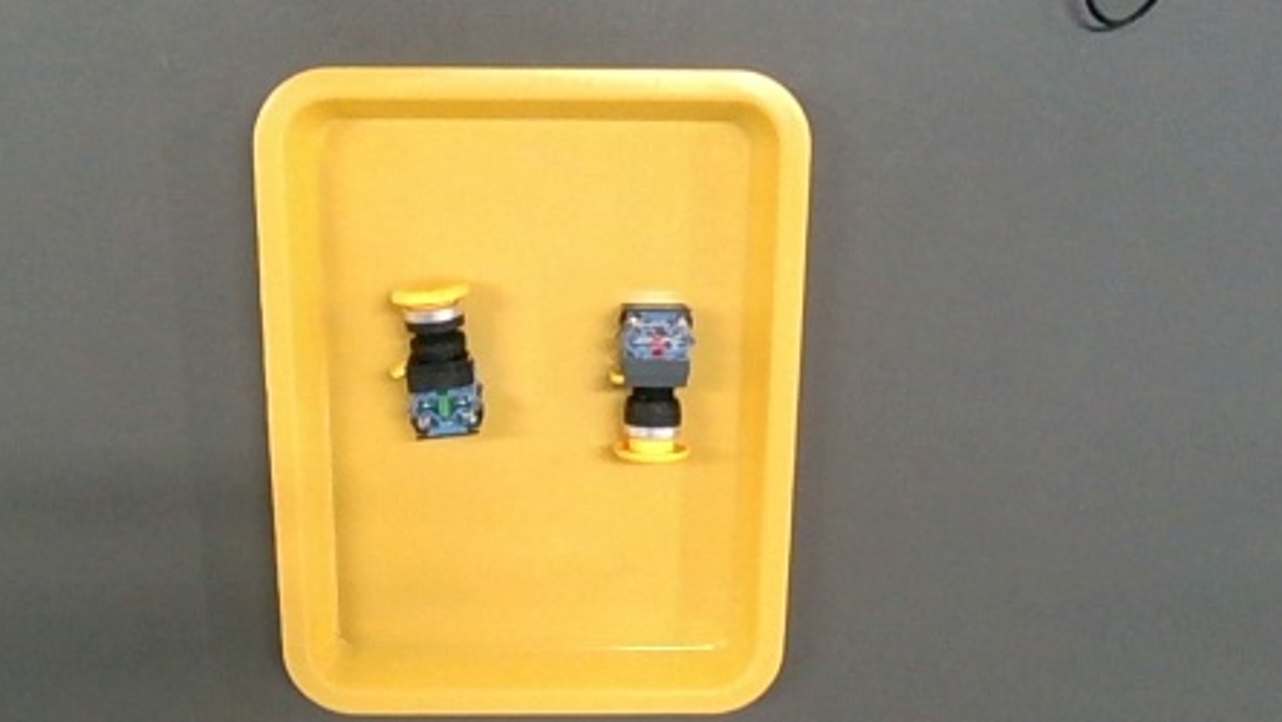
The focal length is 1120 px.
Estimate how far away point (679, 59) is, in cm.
54.6
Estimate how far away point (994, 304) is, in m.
0.57
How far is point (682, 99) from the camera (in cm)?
52.9
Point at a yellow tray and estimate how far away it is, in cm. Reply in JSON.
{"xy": [500, 570], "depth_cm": 60.6}
